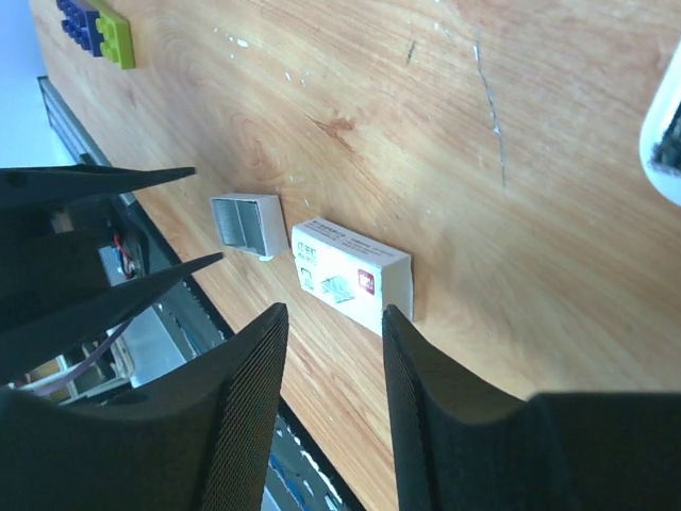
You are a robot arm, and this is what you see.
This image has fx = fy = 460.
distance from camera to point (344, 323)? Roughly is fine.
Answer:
22 centimeters
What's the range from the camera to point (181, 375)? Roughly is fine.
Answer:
9 centimeters
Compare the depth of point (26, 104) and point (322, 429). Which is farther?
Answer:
point (26, 104)
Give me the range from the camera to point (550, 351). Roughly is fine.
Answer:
13 centimeters
